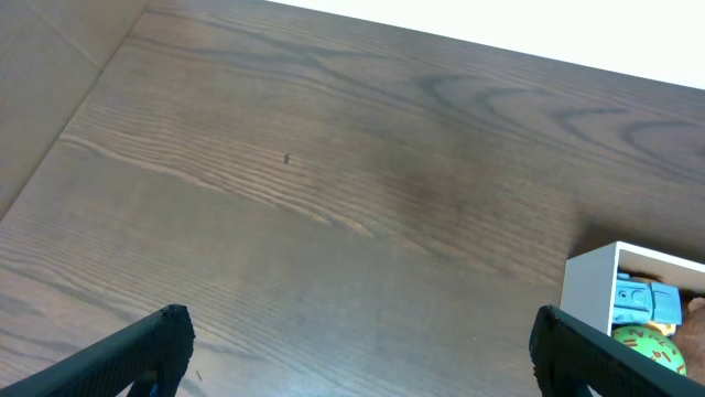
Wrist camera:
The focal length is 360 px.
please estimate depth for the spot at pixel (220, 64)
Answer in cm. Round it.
~58 cm

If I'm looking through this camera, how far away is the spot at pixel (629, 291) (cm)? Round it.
~36 cm

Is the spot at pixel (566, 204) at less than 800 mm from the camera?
yes

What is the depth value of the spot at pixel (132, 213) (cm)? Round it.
~50 cm

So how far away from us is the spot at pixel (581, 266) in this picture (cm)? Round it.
~40 cm

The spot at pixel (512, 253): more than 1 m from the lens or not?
no

